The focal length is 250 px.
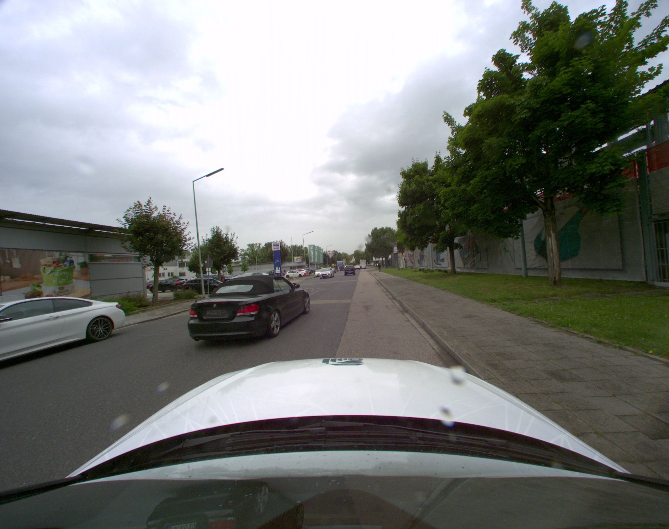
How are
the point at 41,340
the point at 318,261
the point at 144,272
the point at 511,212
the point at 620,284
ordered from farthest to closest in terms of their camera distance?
1. the point at 318,261
2. the point at 144,272
3. the point at 511,212
4. the point at 620,284
5. the point at 41,340

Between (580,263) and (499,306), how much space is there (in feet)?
22.0

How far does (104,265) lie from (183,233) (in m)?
5.11

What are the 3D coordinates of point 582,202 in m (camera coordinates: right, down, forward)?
(7.38, -1.81, 7.59)

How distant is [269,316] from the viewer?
541cm

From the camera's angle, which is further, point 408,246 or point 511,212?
point 408,246

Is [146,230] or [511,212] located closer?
[511,212]

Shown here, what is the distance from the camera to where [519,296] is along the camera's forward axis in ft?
25.1

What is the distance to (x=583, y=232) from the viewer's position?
32.6ft

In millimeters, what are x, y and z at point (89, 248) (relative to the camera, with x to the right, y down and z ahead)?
(-15420, -887, 15468)

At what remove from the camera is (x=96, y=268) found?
15745 mm

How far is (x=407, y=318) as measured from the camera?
23.6 feet

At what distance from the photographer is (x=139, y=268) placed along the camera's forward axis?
18659 millimetres

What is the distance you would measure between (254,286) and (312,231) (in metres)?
44.7

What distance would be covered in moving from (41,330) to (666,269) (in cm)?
1642

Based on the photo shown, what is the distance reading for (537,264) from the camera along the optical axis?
12730 millimetres

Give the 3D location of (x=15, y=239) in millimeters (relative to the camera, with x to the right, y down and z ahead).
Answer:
(-15646, -1147, 12087)

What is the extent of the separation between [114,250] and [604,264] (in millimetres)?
26105

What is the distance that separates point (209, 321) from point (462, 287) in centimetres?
1007

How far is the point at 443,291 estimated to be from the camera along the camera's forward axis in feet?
35.3

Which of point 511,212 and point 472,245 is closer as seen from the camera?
point 511,212

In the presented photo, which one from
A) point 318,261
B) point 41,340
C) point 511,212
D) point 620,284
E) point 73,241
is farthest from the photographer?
point 318,261

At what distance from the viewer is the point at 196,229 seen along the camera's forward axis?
17.7 metres
